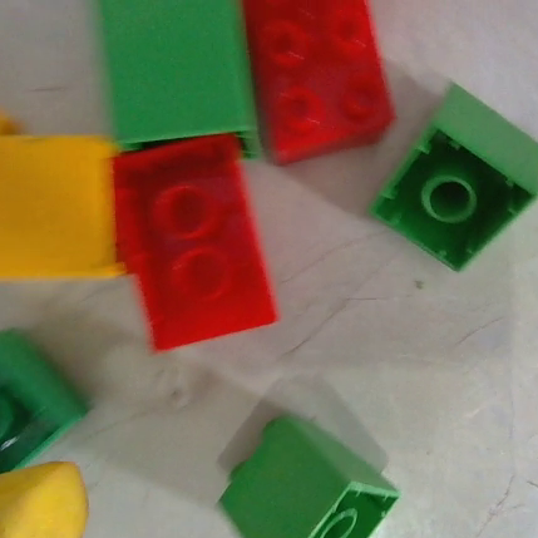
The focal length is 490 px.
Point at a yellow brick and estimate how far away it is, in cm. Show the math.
Pixel: (18, 206)
Edge pixels: (23, 137), (23, 277)
Apparent span = 277 - 137 = 140 px
True span: about 3.1 cm
Distance = focal length * true span / apparent span = 490 * 3.1 / 140 = 10.8 cm
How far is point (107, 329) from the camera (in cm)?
14.2
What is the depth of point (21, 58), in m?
0.14
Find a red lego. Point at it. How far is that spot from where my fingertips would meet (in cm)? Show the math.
Where the fingertips would meet: at (322, 489), depth: about 9.3 cm
Red lego: at (188, 241), depth: about 12.1 cm
Ahead = object depth - fingertip depth = 12.1 - 9.3 = 2.8 cm
Right of the fingertips: about -3.3 cm
Down from the fingertips: about -5.0 cm
Total distance = sqrt(ahead^2 + right^2 + down^2) = sqrt(2.8^2 + (-3.3)^2 + (-5.0)^2) = 6.6 cm
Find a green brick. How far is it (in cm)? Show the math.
Pixel: (177, 53)
Edge pixels: (111, 86), (249, 69)
Apparent span = sqrt((249 - 111)^2 + (86 - 69)^2) = 139 px
True span: about 3.1 cm
Distance = focal length * true span / apparent span = 490 * 3.1 / 139 = 10.9 cm
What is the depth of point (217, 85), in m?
0.11
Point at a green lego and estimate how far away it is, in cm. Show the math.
Pixel: (469, 176)
Edge pixels: (423, 247), (507, 121)
Apparent span = sqrt((507 - 423)^2 + (247 - 121)^2) = 151 px
True span: about 4.0 cm
Distance = focal length * true span / apparent span = 490 * 4.0 / 151 = 13.0 cm
